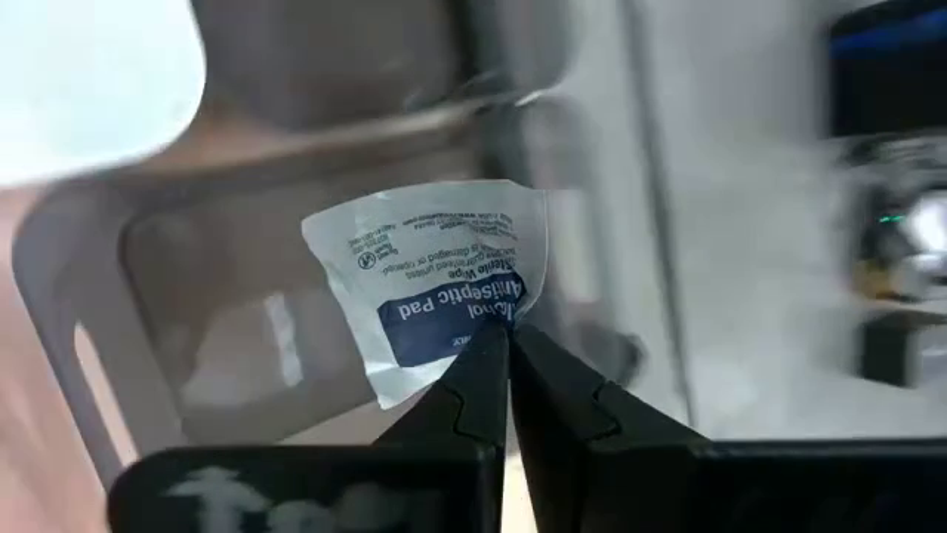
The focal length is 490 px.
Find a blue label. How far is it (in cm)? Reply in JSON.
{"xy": [432, 320], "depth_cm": 11.8}
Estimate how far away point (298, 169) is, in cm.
22.3
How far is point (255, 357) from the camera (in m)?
0.223
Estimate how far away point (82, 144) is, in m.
0.123
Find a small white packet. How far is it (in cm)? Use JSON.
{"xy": [429, 250], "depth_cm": 11.7}
